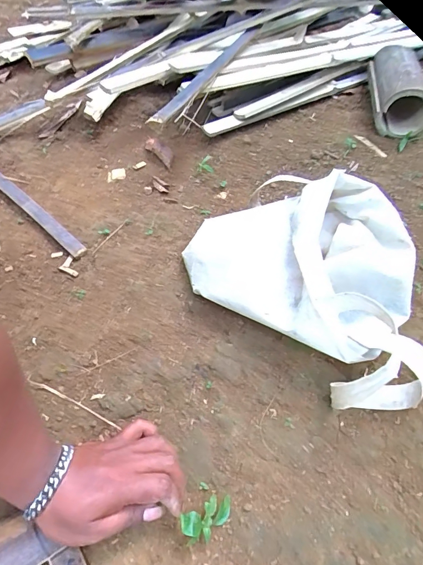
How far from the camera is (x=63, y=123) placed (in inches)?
32.90

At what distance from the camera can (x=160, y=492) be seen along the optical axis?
34.4cm

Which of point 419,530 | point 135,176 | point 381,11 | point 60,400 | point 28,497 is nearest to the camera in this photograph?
point 28,497

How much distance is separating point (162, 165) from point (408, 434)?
624mm

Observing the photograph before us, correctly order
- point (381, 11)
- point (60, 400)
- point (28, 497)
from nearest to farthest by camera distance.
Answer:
point (28, 497) → point (60, 400) → point (381, 11)

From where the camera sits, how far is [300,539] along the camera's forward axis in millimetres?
365

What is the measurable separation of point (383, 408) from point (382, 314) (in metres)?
0.114

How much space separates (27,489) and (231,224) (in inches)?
15.34

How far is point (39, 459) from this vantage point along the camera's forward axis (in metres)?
0.328

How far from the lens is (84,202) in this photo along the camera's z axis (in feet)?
2.258

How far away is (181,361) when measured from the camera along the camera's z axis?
1.556 ft

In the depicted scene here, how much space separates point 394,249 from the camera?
18.86 inches

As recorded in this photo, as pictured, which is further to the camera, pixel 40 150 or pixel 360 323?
pixel 40 150

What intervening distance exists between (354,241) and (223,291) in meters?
0.174

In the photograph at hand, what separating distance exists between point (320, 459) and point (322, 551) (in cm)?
8.3

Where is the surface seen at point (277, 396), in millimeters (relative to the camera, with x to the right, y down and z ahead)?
(78, 136, 444)

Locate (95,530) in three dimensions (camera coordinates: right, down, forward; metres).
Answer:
(-0.103, 0.219, 0.331)

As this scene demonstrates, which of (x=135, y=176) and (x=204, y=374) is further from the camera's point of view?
(x=135, y=176)

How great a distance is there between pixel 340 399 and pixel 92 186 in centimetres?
58.2

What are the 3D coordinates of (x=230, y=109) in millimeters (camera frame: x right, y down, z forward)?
(43, -385, 839)

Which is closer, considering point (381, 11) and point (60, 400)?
point (60, 400)

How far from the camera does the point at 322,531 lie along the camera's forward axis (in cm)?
36.7

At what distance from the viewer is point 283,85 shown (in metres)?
0.878
